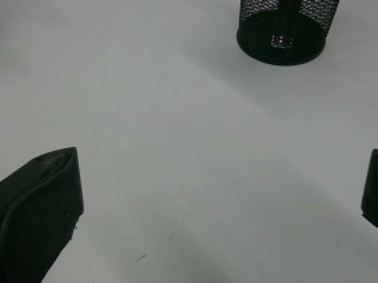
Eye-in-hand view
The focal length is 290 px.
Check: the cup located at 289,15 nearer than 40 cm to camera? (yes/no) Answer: yes
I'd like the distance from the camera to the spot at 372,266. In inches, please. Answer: 6.1 in
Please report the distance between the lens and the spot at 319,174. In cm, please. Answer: 19.1 cm
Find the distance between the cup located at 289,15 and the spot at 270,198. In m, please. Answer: 0.140 m
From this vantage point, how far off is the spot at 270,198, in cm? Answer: 18.4 cm
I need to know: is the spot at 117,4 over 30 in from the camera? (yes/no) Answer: no
